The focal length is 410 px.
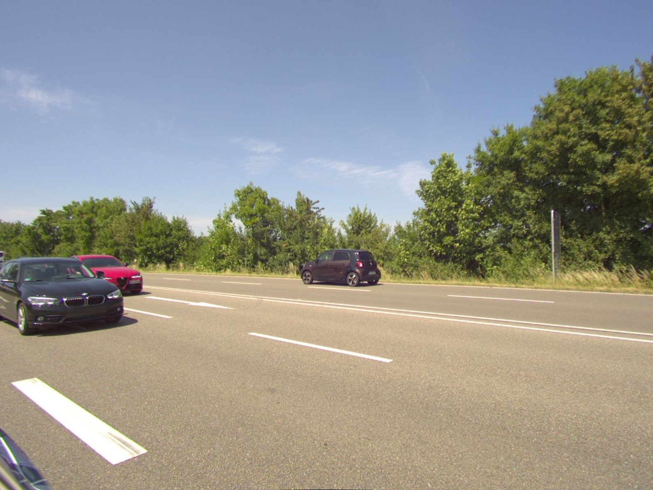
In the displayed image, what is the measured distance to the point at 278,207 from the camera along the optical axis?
32.7m

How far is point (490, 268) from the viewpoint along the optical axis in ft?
68.7

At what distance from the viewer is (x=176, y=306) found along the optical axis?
11.6 m

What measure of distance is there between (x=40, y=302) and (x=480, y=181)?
21.4m

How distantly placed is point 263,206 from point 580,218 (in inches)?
868

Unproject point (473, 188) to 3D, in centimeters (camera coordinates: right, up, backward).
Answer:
(796, 299, -2193)

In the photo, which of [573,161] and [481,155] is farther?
[481,155]

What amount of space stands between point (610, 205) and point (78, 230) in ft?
188

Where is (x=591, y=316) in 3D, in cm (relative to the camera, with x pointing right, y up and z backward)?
(558, -147, -855)

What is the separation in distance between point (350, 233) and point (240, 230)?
29.9 feet

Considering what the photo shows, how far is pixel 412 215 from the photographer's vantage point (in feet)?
76.5

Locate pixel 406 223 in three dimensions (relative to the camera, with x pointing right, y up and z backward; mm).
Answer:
(4905, 1291, -24922)

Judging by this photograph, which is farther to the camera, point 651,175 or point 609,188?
point 609,188

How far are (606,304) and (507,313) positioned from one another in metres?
3.23

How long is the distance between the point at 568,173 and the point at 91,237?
53.0 metres

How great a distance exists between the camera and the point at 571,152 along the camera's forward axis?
17.0m

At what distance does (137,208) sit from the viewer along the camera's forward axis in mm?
44599

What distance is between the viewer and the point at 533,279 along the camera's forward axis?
1877 cm

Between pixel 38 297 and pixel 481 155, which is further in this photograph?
pixel 481 155

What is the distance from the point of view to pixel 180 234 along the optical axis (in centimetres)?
4222

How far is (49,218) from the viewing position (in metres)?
66.4

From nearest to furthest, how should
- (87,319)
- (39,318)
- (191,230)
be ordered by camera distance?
(39,318) → (87,319) → (191,230)

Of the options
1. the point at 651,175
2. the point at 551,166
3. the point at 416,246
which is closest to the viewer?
the point at 651,175
